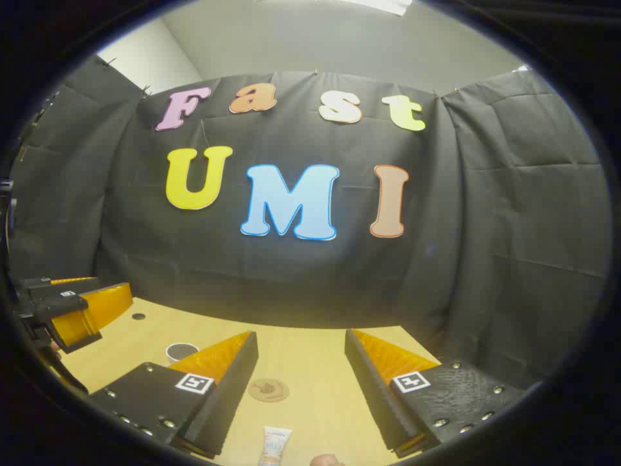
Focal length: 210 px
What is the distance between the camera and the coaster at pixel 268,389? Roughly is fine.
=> Approx. 33 cm.
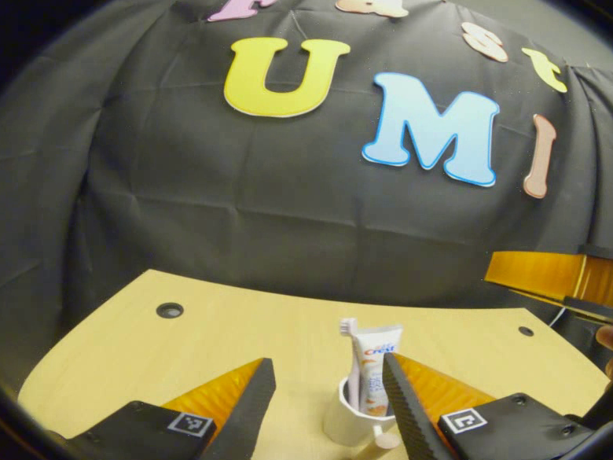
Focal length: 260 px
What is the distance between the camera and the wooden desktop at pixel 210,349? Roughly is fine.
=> Approx. 34 cm.
